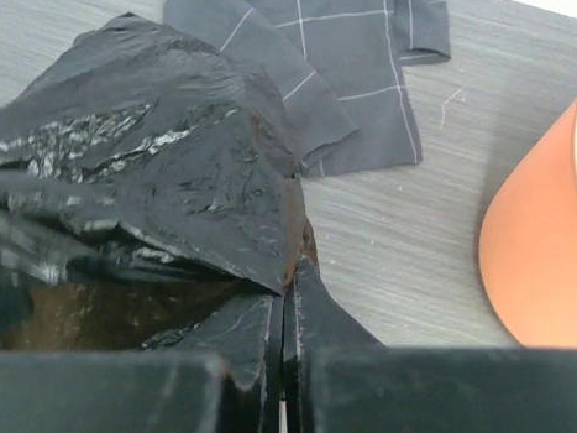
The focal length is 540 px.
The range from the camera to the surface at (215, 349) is 8.3 centimetres.
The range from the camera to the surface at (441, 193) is 52.8 centimetres.
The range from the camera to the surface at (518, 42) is 58.1 centimetres.
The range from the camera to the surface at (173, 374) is 3.5 centimetres.
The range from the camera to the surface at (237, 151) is 14.2 centimetres.
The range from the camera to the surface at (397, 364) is 3.5 centimetres.
